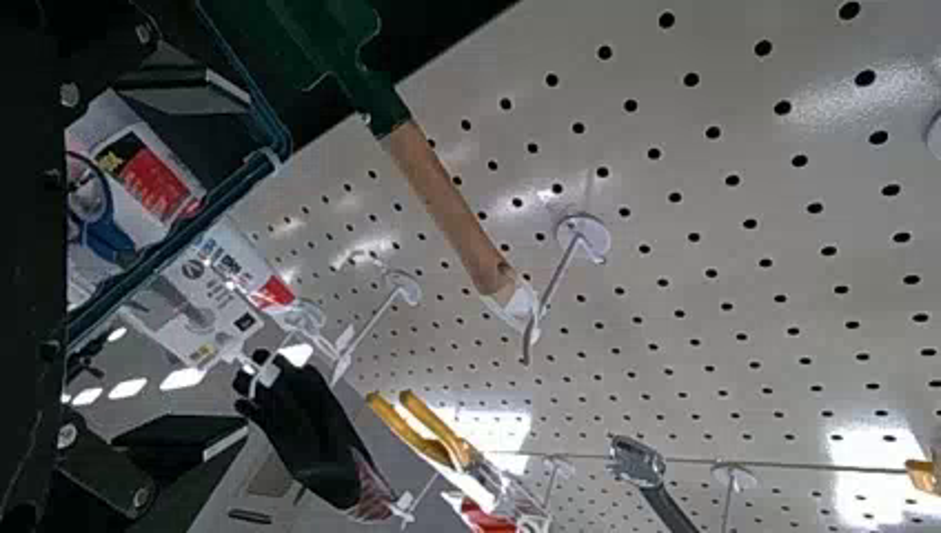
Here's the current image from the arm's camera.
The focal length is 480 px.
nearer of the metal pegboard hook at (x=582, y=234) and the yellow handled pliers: The metal pegboard hook
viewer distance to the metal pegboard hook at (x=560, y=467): 527 mm
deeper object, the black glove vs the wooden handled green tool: The black glove
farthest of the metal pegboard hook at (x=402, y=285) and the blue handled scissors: The metal pegboard hook
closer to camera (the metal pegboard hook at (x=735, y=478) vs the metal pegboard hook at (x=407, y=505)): The metal pegboard hook at (x=735, y=478)
